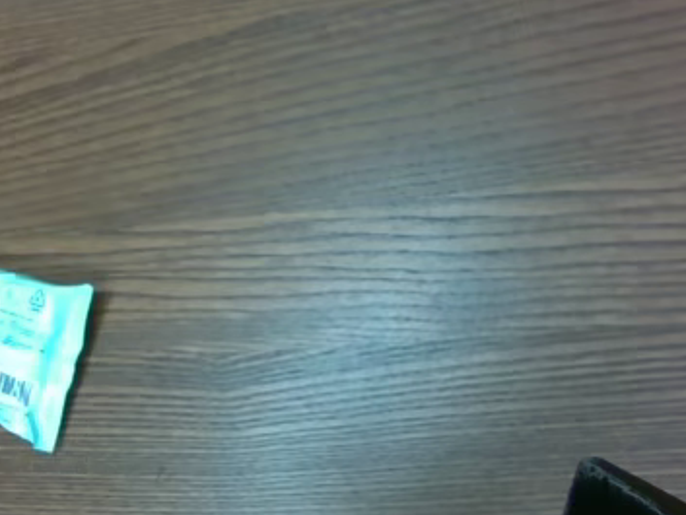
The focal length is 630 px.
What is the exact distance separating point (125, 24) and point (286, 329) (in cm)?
21.4

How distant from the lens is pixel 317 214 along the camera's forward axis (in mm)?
336

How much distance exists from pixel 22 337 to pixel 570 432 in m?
0.273

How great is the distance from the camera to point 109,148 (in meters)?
0.354

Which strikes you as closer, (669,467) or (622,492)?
(622,492)

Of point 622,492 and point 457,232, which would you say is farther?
point 457,232

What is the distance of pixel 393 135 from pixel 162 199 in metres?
0.131

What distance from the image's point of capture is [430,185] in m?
0.335

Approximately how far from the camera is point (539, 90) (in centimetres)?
34.3

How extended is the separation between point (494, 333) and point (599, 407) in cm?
5.6

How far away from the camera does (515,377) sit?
0.311 m

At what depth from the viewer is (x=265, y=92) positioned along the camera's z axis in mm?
355

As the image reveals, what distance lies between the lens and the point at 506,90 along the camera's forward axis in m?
0.344

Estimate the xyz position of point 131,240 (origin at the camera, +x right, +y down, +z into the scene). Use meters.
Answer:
(-0.119, -0.010, 0.341)

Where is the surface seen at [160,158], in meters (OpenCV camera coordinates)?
(-0.105, -0.057, 0.351)

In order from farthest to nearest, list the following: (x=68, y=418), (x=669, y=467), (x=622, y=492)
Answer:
(x=68, y=418)
(x=669, y=467)
(x=622, y=492)

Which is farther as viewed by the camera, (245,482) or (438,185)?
(438,185)

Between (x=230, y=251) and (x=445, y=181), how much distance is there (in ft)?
0.388

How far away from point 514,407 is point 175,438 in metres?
0.166

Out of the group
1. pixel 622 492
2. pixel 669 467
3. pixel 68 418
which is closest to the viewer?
pixel 622 492

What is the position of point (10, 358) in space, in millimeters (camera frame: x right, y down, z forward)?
(-173, 53, 309)

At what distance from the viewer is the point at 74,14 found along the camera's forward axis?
37.8 cm

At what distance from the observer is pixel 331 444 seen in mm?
309
